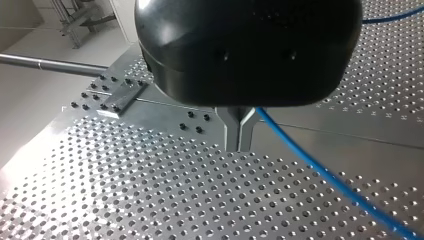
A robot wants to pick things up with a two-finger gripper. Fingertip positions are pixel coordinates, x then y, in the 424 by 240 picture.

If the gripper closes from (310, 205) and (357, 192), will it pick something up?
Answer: Yes

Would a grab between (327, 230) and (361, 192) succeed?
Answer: Yes

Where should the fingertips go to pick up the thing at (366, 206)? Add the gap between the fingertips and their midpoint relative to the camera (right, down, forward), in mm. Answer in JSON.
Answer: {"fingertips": [[326, 227], [367, 200]], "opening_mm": 39, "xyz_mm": [96, 61, 221]}

